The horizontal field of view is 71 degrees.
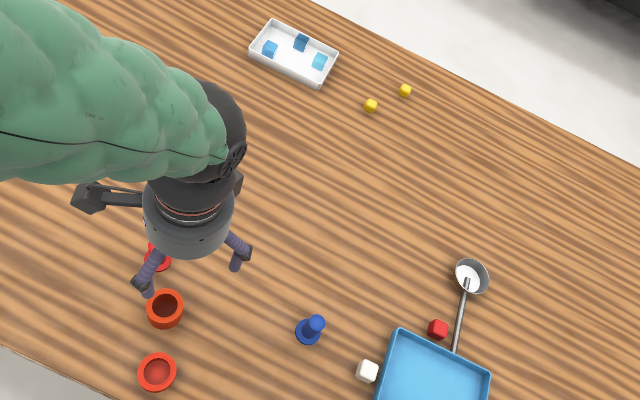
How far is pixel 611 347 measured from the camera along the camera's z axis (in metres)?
0.891

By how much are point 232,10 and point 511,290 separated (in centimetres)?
88.2

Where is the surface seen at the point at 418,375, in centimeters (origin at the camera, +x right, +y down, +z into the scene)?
(16.4, 29.3, 75.1)

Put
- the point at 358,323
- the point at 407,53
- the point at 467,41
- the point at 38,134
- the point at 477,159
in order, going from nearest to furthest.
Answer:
the point at 38,134 < the point at 358,323 < the point at 477,159 < the point at 407,53 < the point at 467,41

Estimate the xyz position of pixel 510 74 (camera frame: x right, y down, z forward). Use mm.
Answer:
(1108, -730, 2616)

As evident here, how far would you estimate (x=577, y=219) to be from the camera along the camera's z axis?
1045 millimetres

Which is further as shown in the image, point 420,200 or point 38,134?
point 420,200

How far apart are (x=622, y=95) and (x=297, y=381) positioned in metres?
3.042

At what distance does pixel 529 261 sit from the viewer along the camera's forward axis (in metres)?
0.942

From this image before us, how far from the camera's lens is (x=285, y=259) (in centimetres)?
79.2

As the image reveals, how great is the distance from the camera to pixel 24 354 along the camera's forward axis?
0.615 m

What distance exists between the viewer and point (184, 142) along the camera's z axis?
25.0cm

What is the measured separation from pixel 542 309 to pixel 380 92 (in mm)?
588

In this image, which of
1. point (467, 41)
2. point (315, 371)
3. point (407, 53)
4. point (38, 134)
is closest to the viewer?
point (38, 134)

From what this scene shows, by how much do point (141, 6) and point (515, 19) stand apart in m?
2.669

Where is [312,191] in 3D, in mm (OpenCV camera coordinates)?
(-15, -17, 879)

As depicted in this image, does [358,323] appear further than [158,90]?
Yes

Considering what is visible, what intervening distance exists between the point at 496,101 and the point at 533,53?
1.944 meters

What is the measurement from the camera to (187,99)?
24.3 centimetres

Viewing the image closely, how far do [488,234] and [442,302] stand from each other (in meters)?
0.207

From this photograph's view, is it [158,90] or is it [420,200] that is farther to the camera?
[420,200]

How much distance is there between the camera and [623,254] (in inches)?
40.53

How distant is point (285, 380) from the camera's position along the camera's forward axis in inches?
27.23
